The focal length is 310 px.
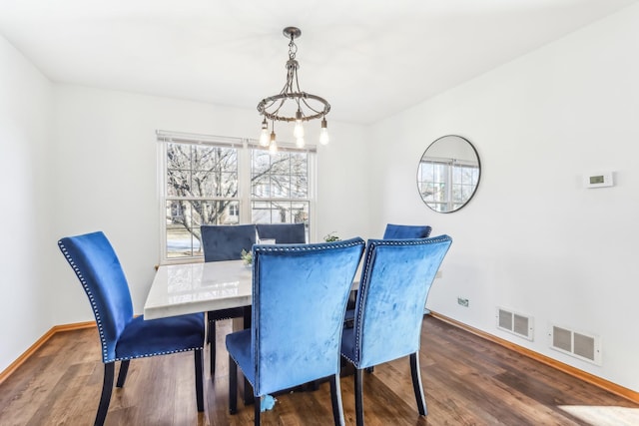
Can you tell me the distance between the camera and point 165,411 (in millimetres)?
1794

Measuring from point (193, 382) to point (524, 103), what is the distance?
129 inches

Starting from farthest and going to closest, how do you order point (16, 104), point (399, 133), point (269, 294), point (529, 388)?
point (399, 133) > point (16, 104) > point (529, 388) > point (269, 294)

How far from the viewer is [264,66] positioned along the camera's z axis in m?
2.64

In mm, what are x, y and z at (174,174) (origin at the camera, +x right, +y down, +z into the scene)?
(-1616, -433, 3463)

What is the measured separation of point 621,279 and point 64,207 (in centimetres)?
454

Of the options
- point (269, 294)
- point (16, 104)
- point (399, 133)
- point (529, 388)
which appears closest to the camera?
point (269, 294)

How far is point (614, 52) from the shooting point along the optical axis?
2.03 m

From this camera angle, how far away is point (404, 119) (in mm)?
3816

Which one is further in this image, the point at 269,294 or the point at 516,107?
the point at 516,107

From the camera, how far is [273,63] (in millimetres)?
2590

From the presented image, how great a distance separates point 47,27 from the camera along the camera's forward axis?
210 centimetres

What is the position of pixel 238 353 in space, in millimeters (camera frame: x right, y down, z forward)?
(-409, 708, 1565)

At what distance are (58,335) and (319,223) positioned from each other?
115 inches

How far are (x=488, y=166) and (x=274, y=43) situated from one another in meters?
2.12

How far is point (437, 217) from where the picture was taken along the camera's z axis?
3363 millimetres

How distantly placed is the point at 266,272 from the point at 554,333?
7.67 feet

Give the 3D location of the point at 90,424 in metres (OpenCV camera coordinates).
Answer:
(-1.24, 1.14, 1.68)

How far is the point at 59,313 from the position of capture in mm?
3010

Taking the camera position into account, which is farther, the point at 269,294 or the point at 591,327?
the point at 591,327

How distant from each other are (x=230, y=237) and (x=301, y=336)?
1.62 metres

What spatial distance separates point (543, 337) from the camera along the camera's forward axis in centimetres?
239
